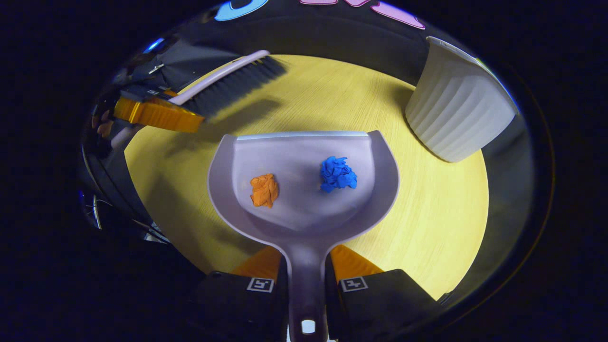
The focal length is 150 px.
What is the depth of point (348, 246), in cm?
15.4
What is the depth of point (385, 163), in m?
0.154
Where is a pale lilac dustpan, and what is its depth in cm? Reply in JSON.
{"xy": [315, 219], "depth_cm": 15.8}
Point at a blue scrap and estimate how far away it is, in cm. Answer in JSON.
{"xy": [338, 176], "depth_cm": 16.4}
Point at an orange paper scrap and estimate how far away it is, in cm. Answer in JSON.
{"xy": [264, 185], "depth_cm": 16.7}
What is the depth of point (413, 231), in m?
0.150
